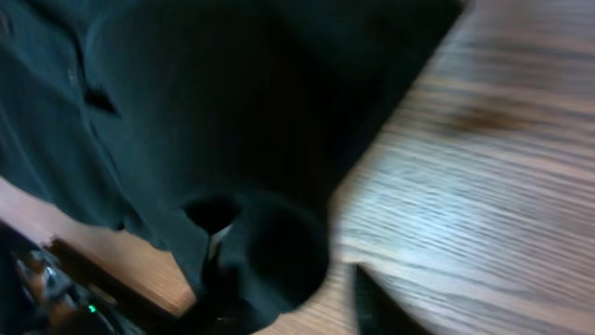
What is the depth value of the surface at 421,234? That's 5.4 inches.
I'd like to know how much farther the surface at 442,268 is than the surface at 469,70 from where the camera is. Depth difference is 1.4 inches.
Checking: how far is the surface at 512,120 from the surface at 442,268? The distance is about 2.9 inches.
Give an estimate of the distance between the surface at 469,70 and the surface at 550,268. Close to 3.3 inches.
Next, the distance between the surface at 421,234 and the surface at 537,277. Best guess: 1.8 inches.
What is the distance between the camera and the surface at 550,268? Close to 4.5 inches.
